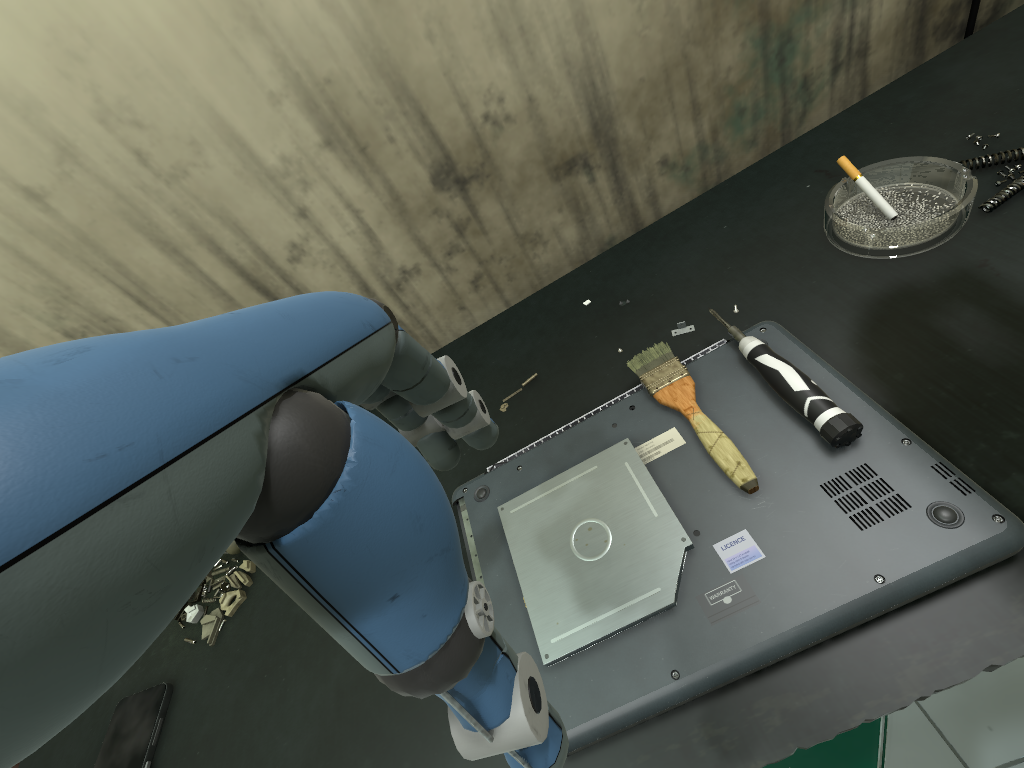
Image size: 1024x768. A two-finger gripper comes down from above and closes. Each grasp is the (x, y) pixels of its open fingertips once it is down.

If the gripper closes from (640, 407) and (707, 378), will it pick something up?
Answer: Yes

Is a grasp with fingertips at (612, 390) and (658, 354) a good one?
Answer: No

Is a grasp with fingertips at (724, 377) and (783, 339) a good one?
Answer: Yes

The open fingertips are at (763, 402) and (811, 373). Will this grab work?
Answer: Yes

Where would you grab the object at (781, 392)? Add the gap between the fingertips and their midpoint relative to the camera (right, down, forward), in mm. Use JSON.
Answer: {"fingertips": [[745, 383], [791, 358]], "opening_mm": 41, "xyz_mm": [207, -11, 374]}

